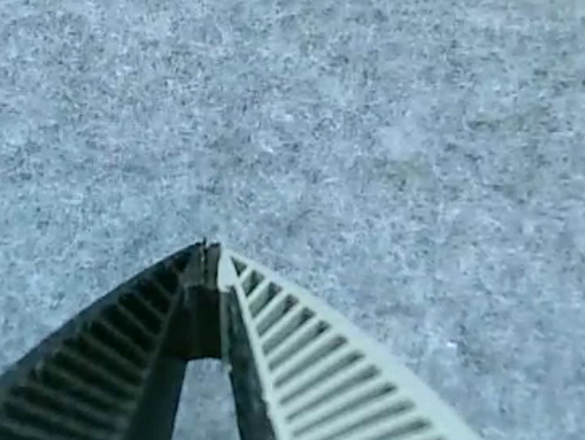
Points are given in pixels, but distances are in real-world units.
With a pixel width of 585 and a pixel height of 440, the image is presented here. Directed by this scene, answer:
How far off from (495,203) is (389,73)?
32mm

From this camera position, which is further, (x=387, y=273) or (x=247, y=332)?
(x=387, y=273)

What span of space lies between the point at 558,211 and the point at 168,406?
0.079 meters

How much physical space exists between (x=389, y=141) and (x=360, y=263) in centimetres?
2.4

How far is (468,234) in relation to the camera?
13.9 cm

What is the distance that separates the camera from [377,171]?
139 mm

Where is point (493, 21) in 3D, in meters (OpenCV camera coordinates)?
(0.039, -0.038, 0.140)

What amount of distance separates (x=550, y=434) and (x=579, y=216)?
39 mm

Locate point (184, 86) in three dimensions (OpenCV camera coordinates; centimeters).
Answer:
(-2.1, -2.6, 13.9)

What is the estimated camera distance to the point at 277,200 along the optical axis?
138 millimetres

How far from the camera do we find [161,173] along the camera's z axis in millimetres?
138

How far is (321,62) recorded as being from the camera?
13.9 cm

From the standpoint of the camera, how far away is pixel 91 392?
0.093 m

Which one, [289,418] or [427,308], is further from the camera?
[427,308]

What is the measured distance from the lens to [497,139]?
13.9 cm

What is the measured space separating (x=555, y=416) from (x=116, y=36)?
4.26 inches

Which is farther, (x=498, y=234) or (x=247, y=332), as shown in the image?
(x=498, y=234)

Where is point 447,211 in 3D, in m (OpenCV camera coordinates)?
(0.029, -0.002, 0.139)

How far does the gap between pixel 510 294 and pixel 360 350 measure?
0.049 m

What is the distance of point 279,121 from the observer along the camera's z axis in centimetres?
13.9

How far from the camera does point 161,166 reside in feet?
0.454
